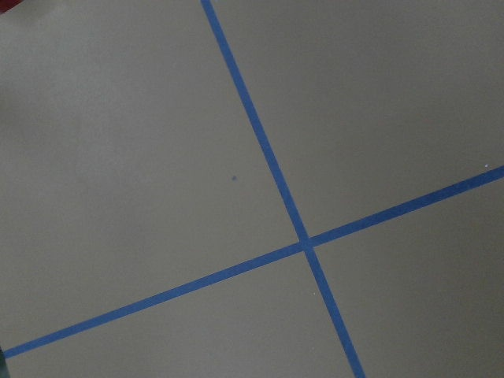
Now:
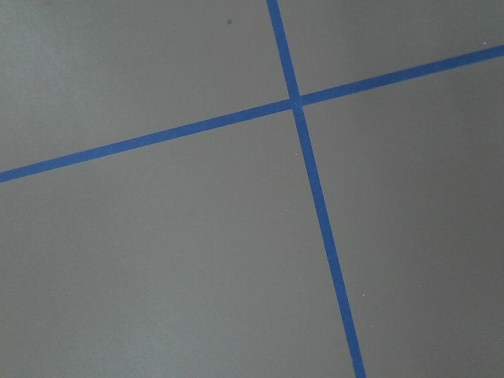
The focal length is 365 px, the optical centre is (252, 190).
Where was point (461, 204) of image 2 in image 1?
[491, 329]
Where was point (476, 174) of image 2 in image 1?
[501, 297]
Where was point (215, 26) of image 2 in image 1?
[223, 184]
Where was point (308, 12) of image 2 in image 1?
[304, 160]
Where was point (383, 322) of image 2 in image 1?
out of view
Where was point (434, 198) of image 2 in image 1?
[461, 325]
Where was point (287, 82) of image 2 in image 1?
[295, 226]
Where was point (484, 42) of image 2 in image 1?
[485, 165]
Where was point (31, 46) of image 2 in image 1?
[72, 220]
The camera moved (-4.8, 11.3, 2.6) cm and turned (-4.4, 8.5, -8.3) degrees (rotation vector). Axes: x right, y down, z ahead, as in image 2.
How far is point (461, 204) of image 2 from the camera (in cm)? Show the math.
Same point in image 1: (491, 329)
Lens distortion: small
Corrected for the turn = (491, 329) rotated by (4.4, -8.5, 8.3) degrees = (397, 315)
Shift in y = 315 - 204 = 111 px
Pixels from centre = 315 - 190 = 125 px
Depth = (focal length * move down - pixels from centre * move ahead) / shift = (365 * 11.3 - 125 * 2.6) / 111 = (4124.5 - 325) / 111 = 3799.5 / 111 = 34.2 cm
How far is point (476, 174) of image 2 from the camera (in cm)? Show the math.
Same point in image 1: (501, 297)
Lens distortion: small
Corrected for the turn = (501, 297) rotated by (4.4, -8.5, 8.3) degrees = (411, 288)
Shift in y = 288 - 174 = 114 px
Pixels from centre = 288 - 190 = 98 px
Depth = (focal length * move down - pixels from centre * move ahead) / shift = (365 * 11.3 - 98 * 2.6) / 114 = (4124.5 - 254.8) / 114 = 3869.7 / 114 = 33.9 cm
